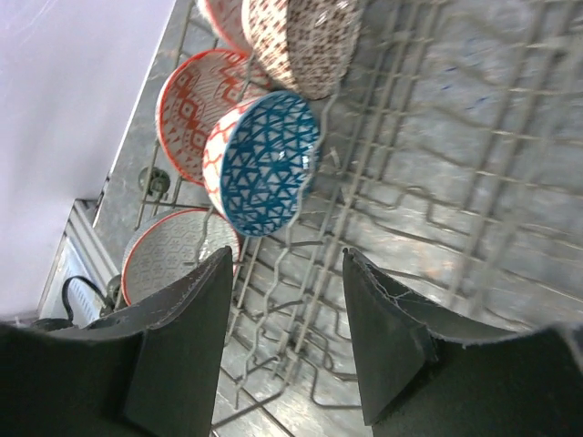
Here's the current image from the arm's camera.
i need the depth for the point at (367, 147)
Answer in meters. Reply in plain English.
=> The distance between the lens and the point at (367, 147) is 0.302 m.
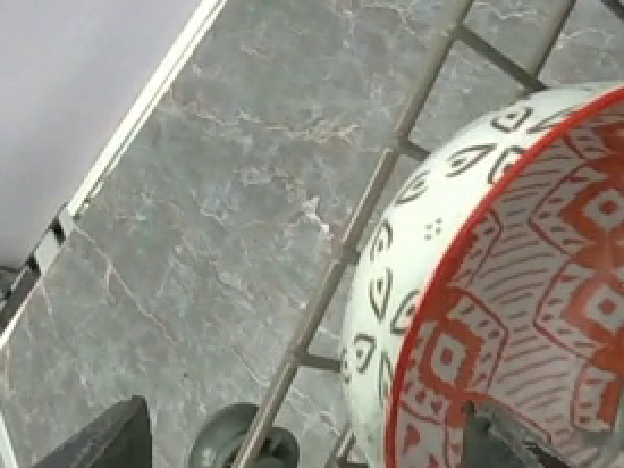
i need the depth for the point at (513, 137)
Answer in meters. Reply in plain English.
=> The distance between the lens and the point at (513, 137) is 0.161 m.
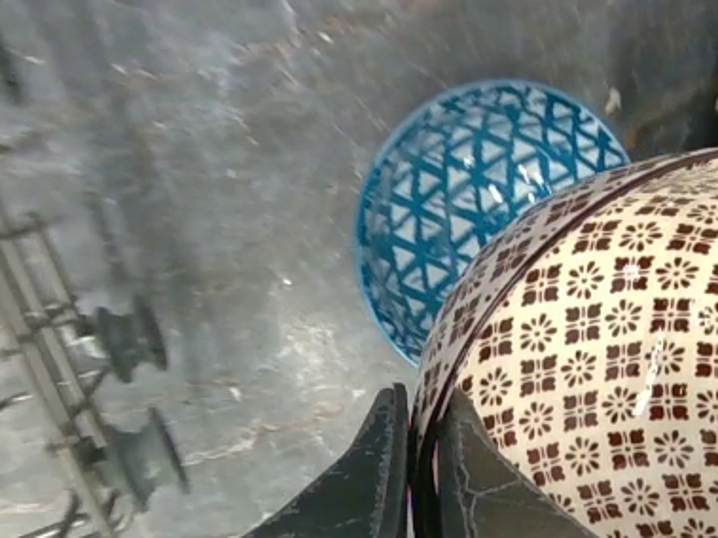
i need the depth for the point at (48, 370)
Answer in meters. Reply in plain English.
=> The distance between the lens and the point at (48, 370) is 0.306 m.
